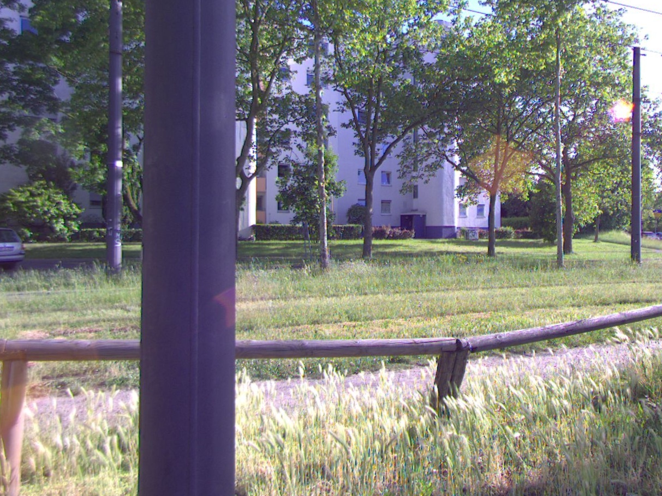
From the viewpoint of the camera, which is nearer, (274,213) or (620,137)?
(620,137)

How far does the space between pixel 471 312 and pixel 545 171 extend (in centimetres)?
3327

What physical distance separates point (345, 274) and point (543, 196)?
129 ft

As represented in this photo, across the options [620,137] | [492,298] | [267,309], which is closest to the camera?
[267,309]

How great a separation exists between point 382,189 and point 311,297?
42.9m

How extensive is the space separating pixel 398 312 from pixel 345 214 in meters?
42.2

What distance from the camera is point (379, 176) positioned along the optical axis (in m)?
56.1

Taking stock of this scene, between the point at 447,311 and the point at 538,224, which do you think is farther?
the point at 538,224

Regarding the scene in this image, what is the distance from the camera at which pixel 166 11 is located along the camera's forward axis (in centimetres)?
186

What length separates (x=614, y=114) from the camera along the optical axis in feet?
90.3

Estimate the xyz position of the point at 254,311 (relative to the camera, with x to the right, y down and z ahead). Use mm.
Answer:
(-1112, 900, 8235)

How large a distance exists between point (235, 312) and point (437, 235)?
37787 millimetres

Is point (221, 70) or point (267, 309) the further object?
point (267, 309)

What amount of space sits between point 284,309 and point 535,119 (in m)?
24.6

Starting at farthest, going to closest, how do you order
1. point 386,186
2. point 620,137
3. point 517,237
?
1. point 386,186
2. point 517,237
3. point 620,137

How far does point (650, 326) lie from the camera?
715 cm

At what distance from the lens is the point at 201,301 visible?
1003 cm

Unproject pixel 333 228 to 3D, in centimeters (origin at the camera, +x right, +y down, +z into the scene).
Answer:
(25, -133, 3820)

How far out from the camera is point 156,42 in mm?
1859

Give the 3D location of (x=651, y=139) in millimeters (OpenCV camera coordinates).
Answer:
(18251, -5924, 28313)

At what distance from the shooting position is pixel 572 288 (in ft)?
35.0

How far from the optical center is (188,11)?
6.13 ft

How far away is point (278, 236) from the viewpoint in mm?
38185
